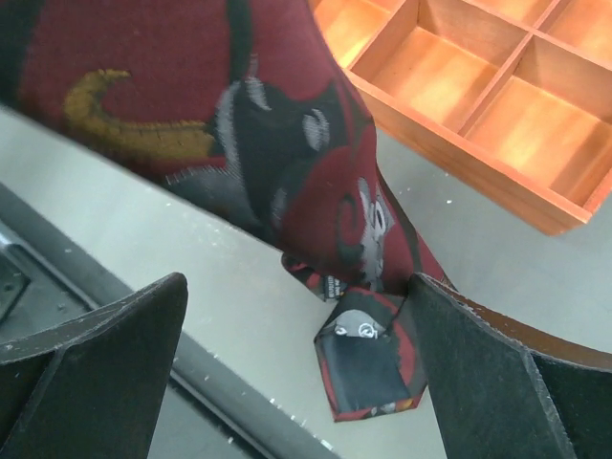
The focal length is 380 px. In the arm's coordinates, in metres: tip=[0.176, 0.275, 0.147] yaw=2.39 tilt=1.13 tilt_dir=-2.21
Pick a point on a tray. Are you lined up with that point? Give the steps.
Tray: pixel (493, 88)
Spot straight below the gripper: (338, 302)
Offset right in the picture ≈ 0.109 m
Offset up in the picture ≈ 0.132 m
Picture right, in the arm's axes = (cos(yaw), sin(yaw)) = (cos(2.39), sin(2.39)) = (-0.731, 0.683)
Picture up, in the arm's axes = (-sin(yaw), cos(yaw)) = (-0.683, -0.731)
Move = offset right * picture right + offset up * picture up = 0.109 * (-0.731, 0.683) + 0.132 * (-0.683, -0.731) = (-0.170, -0.022) m
Goal = tip + move = (0.176, 0.275) + (-0.170, -0.022) = (0.006, 0.253) m
Distance to move = sqrt((-0.170)^2 + (-0.022)^2) = 0.171 m
Lined up (within 0.02 m)? 0.171 >= 0.02, so no
